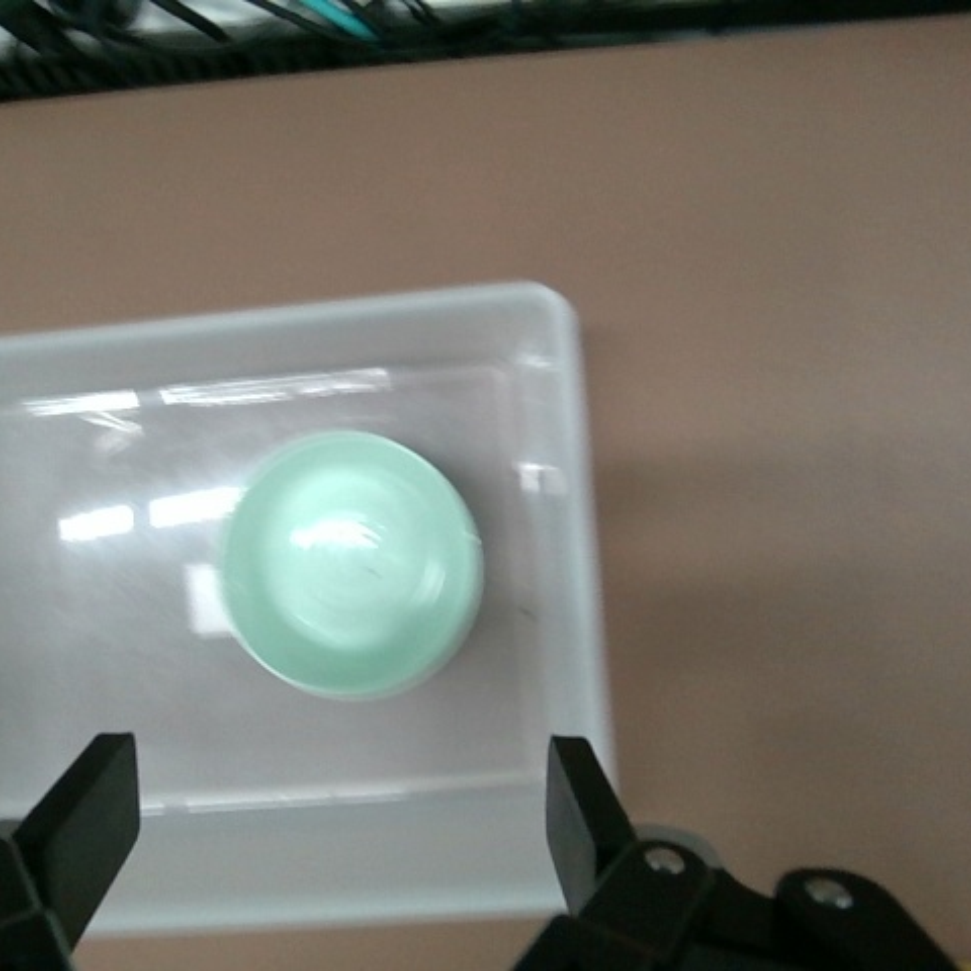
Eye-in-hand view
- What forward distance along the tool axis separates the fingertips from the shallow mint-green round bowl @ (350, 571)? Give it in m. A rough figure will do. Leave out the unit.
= 0.23
